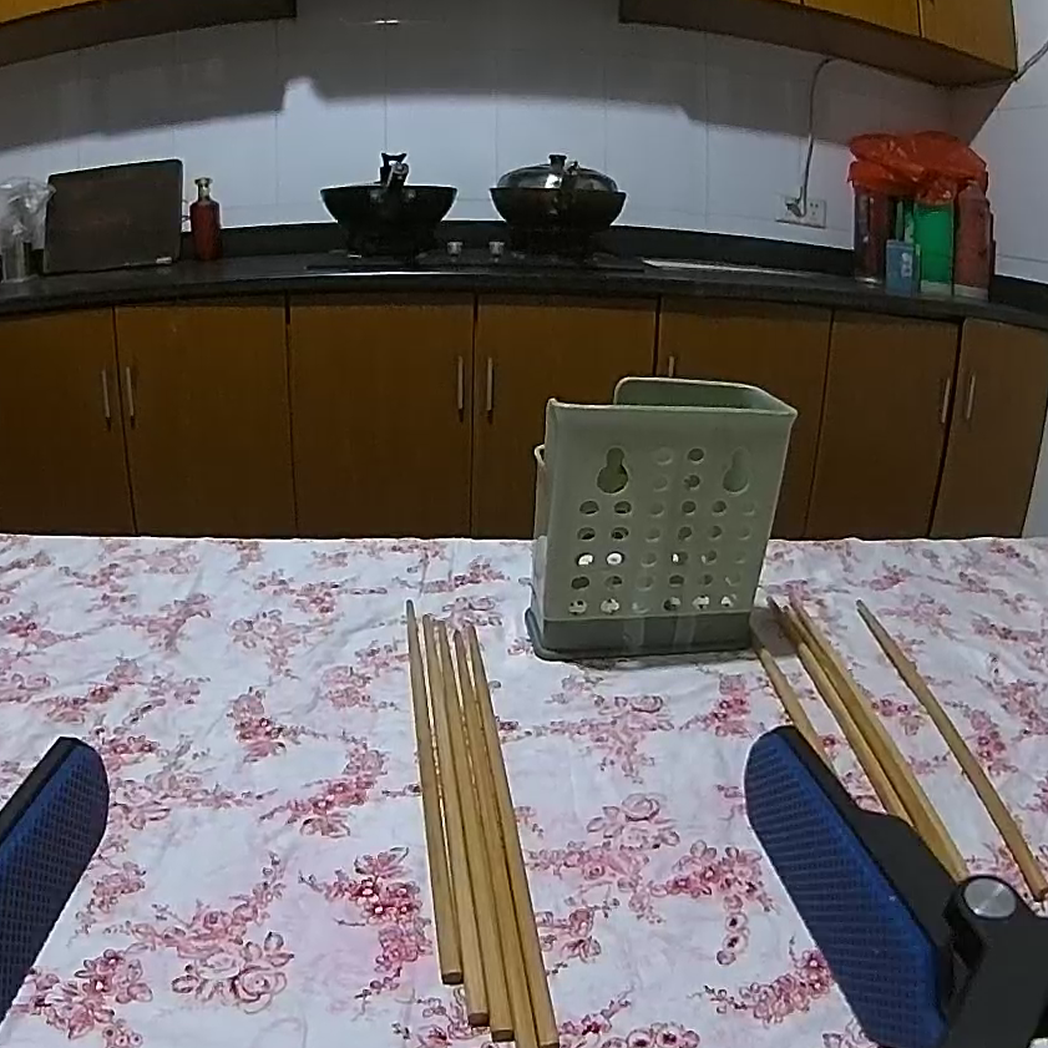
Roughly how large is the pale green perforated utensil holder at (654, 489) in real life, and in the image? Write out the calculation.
True span ≈ 15.6 cm
Edge pixels: (654, 653), (668, 378)
Span in the image = sqrt((668 - 654)^2 + (653 - 378)^2) = 275 px
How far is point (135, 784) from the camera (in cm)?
31.0
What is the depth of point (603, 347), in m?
1.527
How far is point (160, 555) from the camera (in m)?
0.537
